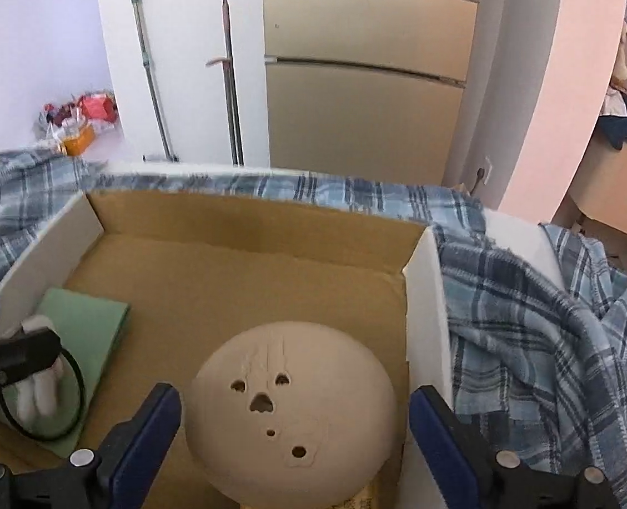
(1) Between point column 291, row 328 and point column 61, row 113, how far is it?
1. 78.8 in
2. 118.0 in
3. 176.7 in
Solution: 2
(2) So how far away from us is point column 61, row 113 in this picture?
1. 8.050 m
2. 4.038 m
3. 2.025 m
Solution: 3
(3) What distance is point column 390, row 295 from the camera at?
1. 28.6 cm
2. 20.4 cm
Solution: 2
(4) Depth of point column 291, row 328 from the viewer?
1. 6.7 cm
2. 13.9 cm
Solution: 2
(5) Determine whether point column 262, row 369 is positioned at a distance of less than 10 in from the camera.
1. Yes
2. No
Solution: 1
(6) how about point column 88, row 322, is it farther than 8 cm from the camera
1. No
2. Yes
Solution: 2
